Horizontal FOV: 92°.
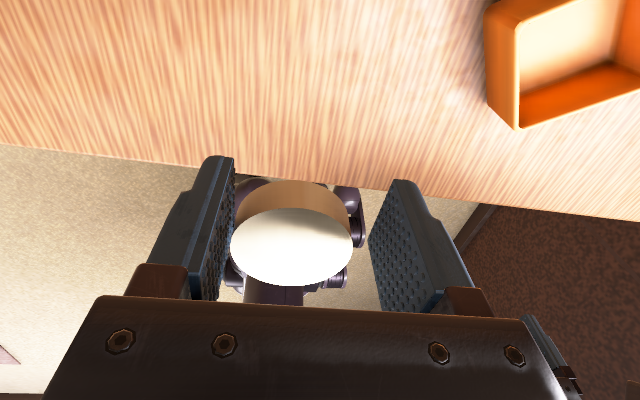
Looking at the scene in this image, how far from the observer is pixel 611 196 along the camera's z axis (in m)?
0.51

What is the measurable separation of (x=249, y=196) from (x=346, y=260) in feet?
0.18

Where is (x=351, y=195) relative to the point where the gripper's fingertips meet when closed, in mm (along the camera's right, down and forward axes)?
(101, -15, 813)

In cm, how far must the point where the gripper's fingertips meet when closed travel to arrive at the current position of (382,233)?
3.3

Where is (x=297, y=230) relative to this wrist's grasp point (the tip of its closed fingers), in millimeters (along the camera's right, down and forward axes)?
(-5, 12, 2)

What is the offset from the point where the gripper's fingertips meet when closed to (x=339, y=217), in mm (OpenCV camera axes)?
(13, 6, 3)

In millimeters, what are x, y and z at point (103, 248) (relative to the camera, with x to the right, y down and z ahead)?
(-1191, 267, 1703)

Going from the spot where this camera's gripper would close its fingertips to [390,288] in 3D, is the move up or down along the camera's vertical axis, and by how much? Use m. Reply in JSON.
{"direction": "down", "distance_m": 0.031}

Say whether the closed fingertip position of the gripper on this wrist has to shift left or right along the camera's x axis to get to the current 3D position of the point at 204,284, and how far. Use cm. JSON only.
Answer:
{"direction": "left", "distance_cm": 2.6}

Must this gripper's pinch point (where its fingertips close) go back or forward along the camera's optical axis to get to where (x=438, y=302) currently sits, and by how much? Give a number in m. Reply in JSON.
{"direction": "back", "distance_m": 0.043}

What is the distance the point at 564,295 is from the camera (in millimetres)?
1126

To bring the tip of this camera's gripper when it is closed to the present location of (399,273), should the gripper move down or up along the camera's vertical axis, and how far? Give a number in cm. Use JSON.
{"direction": "down", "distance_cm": 2.4}

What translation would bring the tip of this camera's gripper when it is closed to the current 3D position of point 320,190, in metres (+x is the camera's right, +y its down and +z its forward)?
(0.005, -0.006, 0.007)

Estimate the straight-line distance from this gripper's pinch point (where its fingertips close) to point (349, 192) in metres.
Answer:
0.82

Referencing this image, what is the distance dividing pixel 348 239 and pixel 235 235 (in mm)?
50

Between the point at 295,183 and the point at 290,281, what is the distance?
0.05 metres

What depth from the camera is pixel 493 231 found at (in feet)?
4.97

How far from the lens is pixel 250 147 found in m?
0.42

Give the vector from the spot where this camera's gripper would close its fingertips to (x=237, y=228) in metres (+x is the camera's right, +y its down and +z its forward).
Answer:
(-0.030, 0.011, 0.000)

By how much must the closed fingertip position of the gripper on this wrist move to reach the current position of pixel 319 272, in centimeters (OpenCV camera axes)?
(0.4, 3.5, 2.3)
